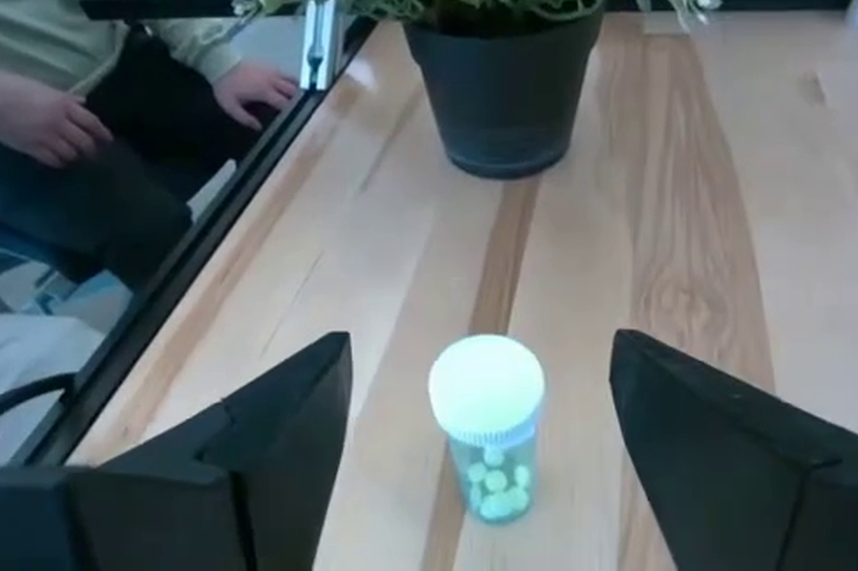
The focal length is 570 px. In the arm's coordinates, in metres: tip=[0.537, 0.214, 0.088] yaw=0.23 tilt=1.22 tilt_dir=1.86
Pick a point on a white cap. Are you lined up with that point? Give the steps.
White cap: pixel (487, 424)
Spot straight below the gripper: (495, 423)
Gap right in the picture ≈ -0.002 m
Gap up in the picture ≈ -0.001 m
Picture right, in the arm's axes = (cos(yaw), sin(yaw)) = (cos(0.23), sin(0.23)) = (0.974, 0.228)
Picture up, in the arm's axes = (-sin(yaw), cos(yaw)) = (-0.228, 0.974)
Move = gap right × picture right + gap up × picture up = -0.002 × (0.974, 0.228) + (-0.001) × (-0.228, 0.974) = (-0.002, -0.001) m
Target = tip + move = (0.537, 0.214) + (-0.002, -0.001) = (0.535, 0.213) m
Length of the move = √((-0.002)² + (-0.001)²) = 0.002 m
Lined up (within 0.02 m)? 0.002 < 0.02, so yes
